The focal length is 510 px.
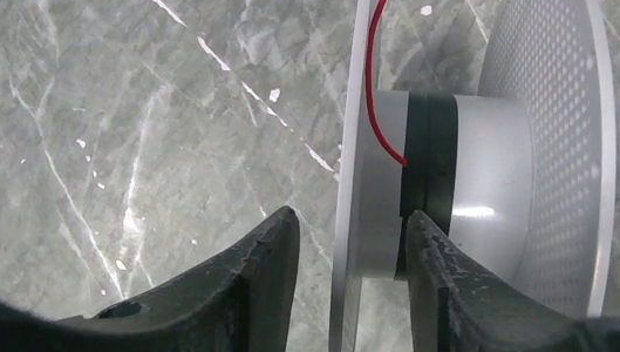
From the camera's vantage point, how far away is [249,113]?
1.086 ft

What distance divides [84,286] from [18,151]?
0.098m

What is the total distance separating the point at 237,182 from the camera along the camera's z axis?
0.330 m

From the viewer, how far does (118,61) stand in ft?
1.131

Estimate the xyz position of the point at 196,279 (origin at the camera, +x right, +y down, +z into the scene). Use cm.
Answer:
(-2.0, 1.9, 9.6)

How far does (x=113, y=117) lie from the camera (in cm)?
34.3

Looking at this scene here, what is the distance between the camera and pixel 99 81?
0.346 metres

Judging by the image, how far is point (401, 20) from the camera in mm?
320

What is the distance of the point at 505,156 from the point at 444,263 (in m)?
0.090

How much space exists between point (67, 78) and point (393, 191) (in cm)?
26.2

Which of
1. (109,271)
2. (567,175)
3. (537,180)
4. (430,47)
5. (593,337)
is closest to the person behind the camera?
(593,337)

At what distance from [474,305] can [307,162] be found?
250 millimetres

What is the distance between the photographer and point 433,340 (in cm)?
8.9

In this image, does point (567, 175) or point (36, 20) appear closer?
point (567, 175)

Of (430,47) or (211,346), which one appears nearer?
(211,346)

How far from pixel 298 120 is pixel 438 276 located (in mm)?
242

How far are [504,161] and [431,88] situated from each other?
0.496 ft

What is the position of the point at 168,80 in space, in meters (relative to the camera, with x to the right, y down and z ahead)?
(-0.091, -0.062, 0.340)

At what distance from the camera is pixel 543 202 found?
0.514 ft

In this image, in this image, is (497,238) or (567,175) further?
(497,238)

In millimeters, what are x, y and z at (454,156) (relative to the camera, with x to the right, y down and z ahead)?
(52, -7, 176)

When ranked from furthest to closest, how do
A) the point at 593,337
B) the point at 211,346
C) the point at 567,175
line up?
1. the point at 567,175
2. the point at 211,346
3. the point at 593,337

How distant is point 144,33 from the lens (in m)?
0.343
